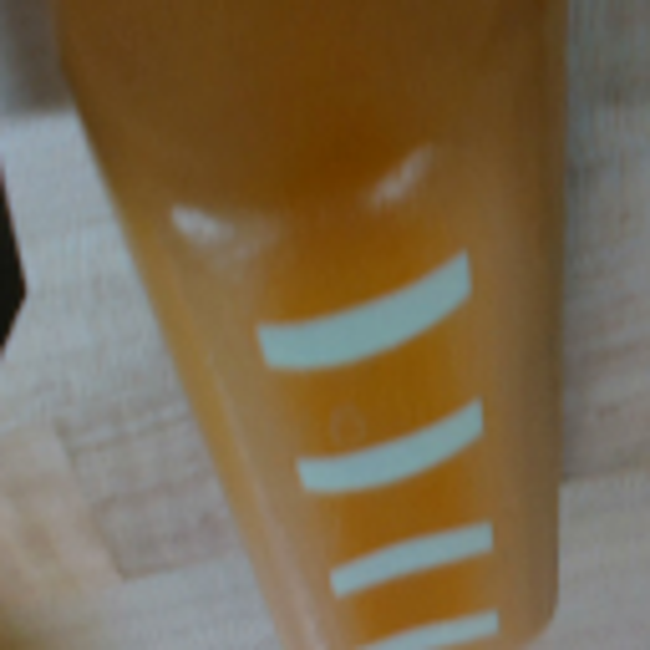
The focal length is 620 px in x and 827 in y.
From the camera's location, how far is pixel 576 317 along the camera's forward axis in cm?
9.2

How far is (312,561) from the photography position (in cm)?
9.2

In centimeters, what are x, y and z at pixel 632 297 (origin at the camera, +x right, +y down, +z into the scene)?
(4.4, -0.3, 9.1)

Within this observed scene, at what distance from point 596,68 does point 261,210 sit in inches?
1.62

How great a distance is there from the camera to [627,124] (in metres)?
0.077

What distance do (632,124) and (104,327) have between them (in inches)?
2.81

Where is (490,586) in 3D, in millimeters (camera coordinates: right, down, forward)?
(22, 27, 85)

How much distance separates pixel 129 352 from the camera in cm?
9.0

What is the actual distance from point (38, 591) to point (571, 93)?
0.361 ft

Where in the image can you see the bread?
[332,307]

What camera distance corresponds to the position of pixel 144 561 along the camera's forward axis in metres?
0.115

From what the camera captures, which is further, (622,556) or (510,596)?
(622,556)

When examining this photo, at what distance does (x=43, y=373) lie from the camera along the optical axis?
0.091m

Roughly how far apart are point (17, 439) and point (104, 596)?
0.112ft

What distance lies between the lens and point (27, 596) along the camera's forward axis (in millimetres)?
119

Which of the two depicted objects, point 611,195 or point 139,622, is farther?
point 139,622

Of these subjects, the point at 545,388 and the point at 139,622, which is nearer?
the point at 545,388

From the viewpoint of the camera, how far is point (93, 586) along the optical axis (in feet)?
0.388
